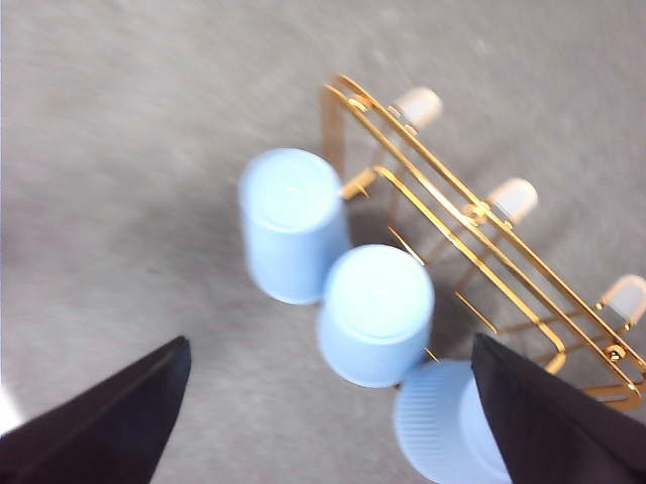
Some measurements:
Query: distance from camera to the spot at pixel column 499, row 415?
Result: Approx. 11 cm
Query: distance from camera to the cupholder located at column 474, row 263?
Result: Approx. 41 cm
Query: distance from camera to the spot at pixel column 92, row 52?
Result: Approx. 49 cm
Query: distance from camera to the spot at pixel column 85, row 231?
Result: Approx. 42 cm
